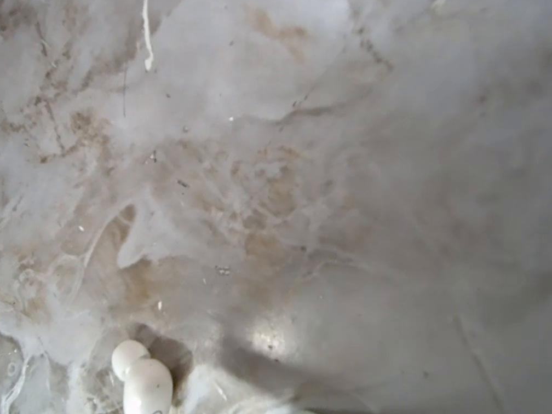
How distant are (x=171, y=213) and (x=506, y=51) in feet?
0.285

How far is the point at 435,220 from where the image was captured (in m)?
0.085

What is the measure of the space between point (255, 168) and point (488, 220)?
54 mm

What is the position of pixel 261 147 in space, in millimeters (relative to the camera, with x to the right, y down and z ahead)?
(-4, -14, 98)

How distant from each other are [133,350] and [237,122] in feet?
0.249

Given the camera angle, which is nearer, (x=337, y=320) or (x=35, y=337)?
(x=337, y=320)

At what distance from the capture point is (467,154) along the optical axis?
82 millimetres

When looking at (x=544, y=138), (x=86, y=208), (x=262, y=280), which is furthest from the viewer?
(x=86, y=208)

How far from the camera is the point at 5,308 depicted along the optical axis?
14.7cm

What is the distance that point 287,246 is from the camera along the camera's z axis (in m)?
0.098

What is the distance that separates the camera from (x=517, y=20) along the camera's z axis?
0.254ft

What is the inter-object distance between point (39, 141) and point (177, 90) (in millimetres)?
63

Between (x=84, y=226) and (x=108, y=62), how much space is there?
0.052 meters

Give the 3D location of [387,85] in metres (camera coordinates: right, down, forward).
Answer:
(0.023, -0.024, 0.086)

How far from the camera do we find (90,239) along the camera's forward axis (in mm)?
124

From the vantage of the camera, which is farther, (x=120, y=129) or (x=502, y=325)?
(x=120, y=129)

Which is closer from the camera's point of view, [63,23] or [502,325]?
[502,325]

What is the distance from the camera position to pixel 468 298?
0.084 metres

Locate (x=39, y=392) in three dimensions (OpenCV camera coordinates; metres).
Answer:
(-0.105, 0.077, 0.145)

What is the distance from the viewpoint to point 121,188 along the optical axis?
116 mm

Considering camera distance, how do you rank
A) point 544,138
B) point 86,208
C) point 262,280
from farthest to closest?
1. point 86,208
2. point 262,280
3. point 544,138

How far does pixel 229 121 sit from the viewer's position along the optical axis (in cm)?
10.0

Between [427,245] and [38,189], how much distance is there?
13.2 centimetres
